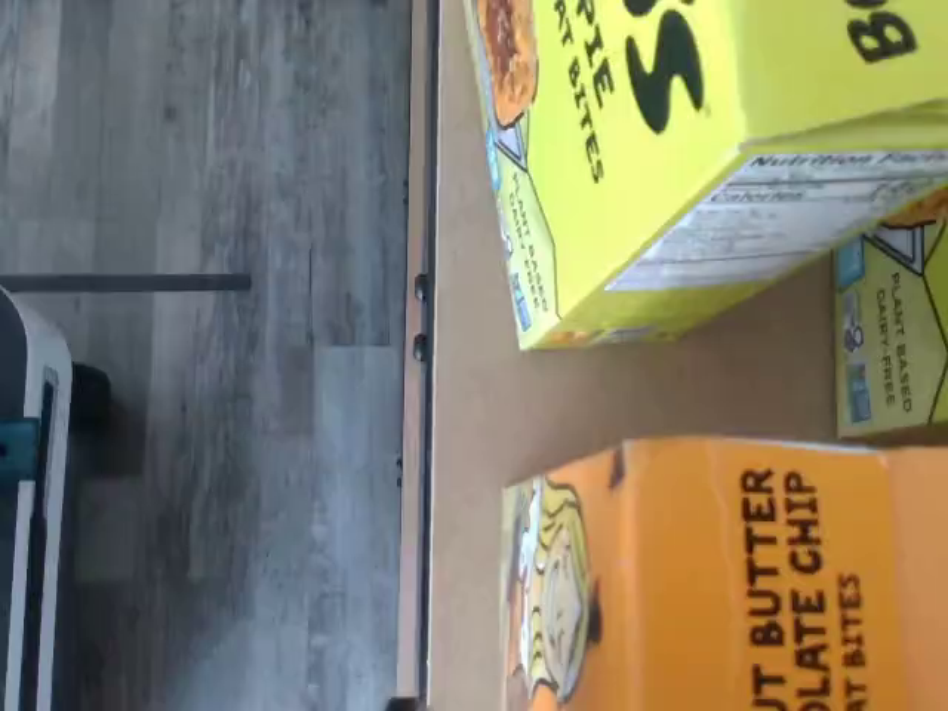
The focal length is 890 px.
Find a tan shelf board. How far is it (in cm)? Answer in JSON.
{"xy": [474, 430], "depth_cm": 26.6}
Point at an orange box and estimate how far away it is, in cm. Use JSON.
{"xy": [741, 579], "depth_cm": 11.4}
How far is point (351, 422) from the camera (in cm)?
98.2
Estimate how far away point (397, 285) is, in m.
1.017
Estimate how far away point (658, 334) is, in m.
0.264
